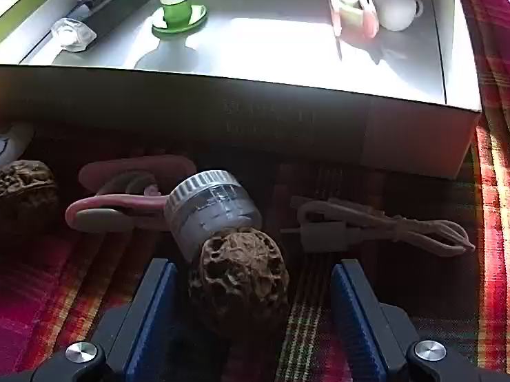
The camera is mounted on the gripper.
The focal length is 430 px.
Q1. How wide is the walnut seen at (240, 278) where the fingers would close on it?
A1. 27 mm.

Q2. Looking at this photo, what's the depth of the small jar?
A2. 123 mm.

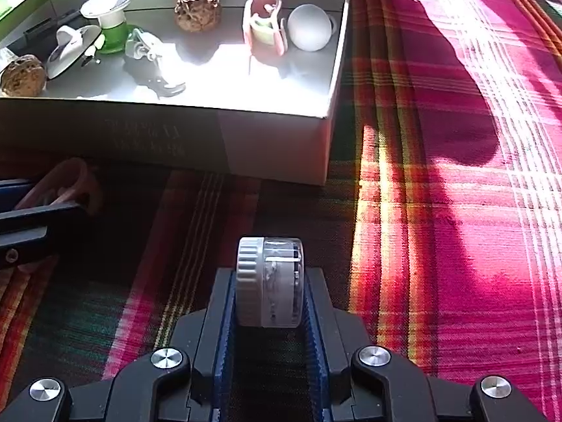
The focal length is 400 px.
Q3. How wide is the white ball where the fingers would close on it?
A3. 25 mm.

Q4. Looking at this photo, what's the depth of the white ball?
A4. 198 mm.

